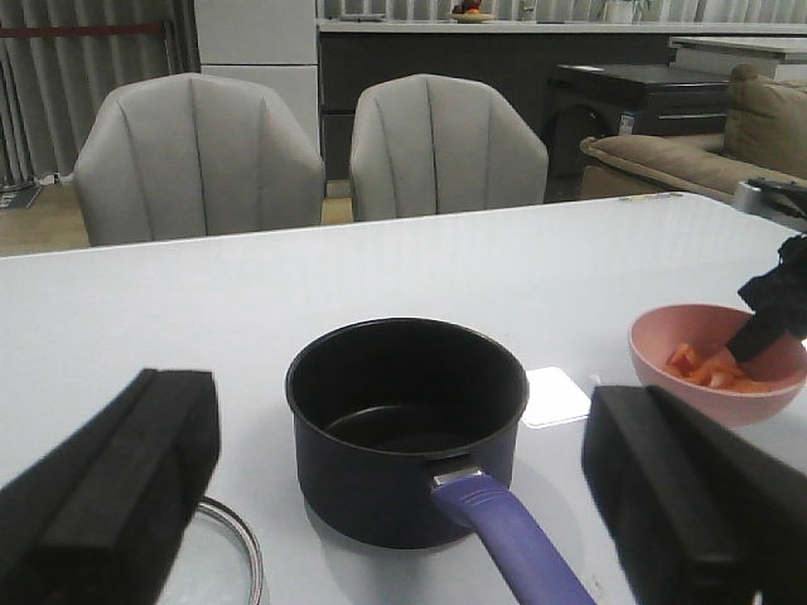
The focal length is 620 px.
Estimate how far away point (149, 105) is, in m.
1.27
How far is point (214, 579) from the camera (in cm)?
38.5
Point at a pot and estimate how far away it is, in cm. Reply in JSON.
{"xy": [407, 403], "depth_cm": 53.2}
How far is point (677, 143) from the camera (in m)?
1.84
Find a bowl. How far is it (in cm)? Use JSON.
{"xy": [704, 327], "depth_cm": 55.4}
